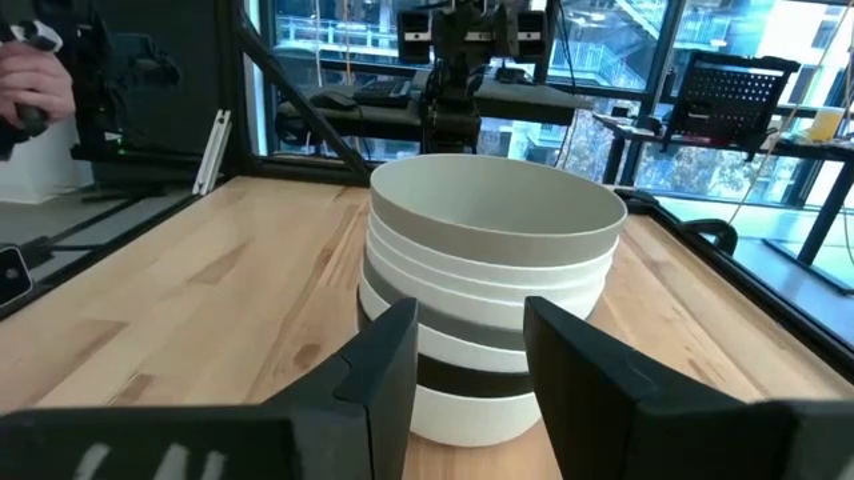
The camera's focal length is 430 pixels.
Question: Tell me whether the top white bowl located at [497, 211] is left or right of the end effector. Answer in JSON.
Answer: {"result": "right"}

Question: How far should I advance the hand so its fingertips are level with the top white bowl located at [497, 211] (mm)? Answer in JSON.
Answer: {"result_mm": 228}

